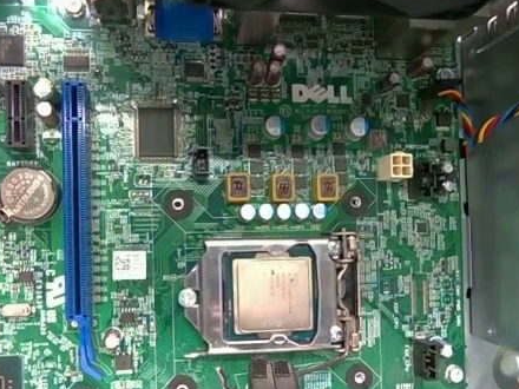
(1) please estimate depth for the cpu
Answer in centimeters. Number only.
Solution: 18.8
(2) 1.6 centimetres: is the cpu wider than that?
Solution: Yep
(3) Estimate the distance between the camera and the green motherboard. Answer in centimeters. Number only.
Solution: 18.7
